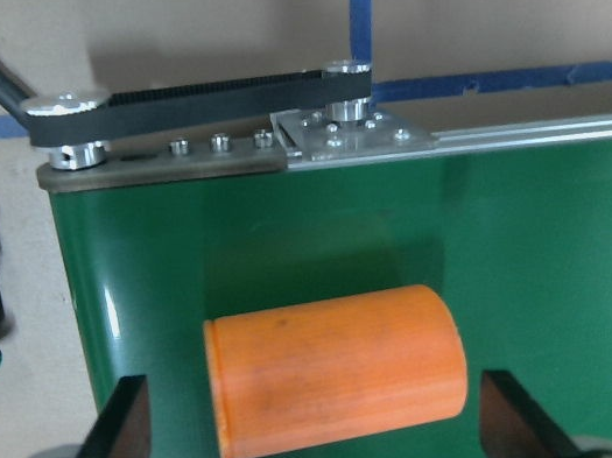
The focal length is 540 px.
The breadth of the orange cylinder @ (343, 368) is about 43 mm.
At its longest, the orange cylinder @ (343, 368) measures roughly 82 mm.
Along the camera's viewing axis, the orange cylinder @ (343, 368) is 169 mm out.
